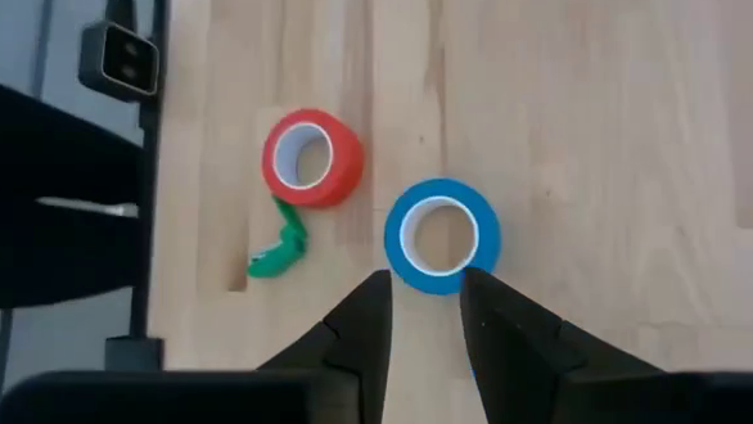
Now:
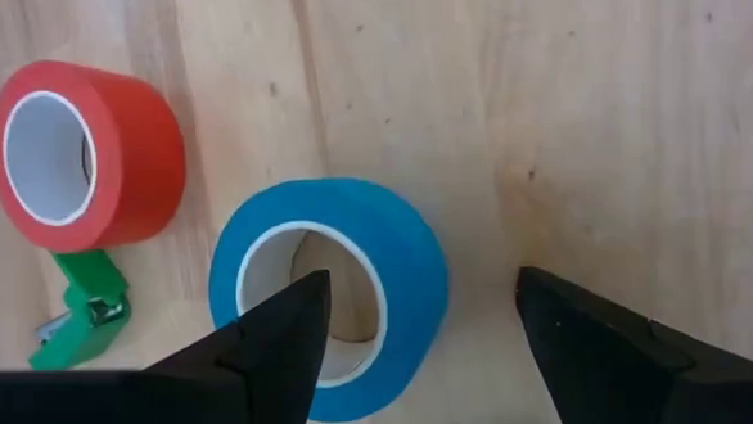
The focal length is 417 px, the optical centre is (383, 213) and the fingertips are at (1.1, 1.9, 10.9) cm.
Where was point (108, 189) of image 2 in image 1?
[333, 176]
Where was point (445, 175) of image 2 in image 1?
[506, 190]
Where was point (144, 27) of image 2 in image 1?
[352, 103]
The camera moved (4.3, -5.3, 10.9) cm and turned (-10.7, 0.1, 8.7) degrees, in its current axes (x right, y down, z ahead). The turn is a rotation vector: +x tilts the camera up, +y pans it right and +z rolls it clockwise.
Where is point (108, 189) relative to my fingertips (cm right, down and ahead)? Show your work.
Match in image 1: (333, 176)
Lens distortion: small
Corrected for the turn = (333, 176) rotated by (10.7, -0.1, -8.7) degrees = (319, 104)
Shift in x = 319 - 108 = 211 px
Pixels from centre = 319 - 383 = -64 px
Depth = (focal length * move right - pixels from centre * move ahead) / shift = (417 * 4.3 - (-64) * 10.9) / 211 = (1793.1 - (-697.6)) / 211 = 2490.7 / 211 = 11.8 cm
Right of the camera = (x - centre x) * depth / focal length = (108 - 383) * 11.8 / 417 = -7.8 cm
Down from the camera = (y - centre y) * depth / focal length = (189 - 213) * 11.8 / 417 = -0.7 cm
From the fingertips = (right, down, depth) - fingertips = (-7.8, -0.7, 11.8) - (1.1, 1.9, 10.9) = (-8.9, -2.6, 0.9) cm
Between the fingers? no
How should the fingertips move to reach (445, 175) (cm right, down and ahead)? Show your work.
Match in image 1: (506, 190)
Lens distortion: small
Corrected for the turn = (506, 190) rotated by (10.7, -0.1, -8.7) degrees = (498, 91)
Shift in y = 91 - 175 = -84 px
Pixels from centre = 91 - 213 = -122 px
Depth = (focal length * move down - pixels from centre * move ahead) / shift = (417 * (-5.3) - (-122) * 10.9) / (-84) = (-2210.1 - (-1329.8)) / (-84) = -880.3 / (-84) = 10.5 cm
Right of the camera = (x - centre x) * depth / focal length = (445 - 383) * 10.5 / 417 = 1.6 cm
Down from the camera = (y - centre y) * depth / focal length = (175 - 213) * 10.5 / 417 = -1.0 cm
From the fingertips = (right, down, depth) - fingertips = (1.6, -1.0, 10.5) - (1.1, 1.9, 10.9) = (0.5, -2.9, -0.4) cm
Between the fingers? no
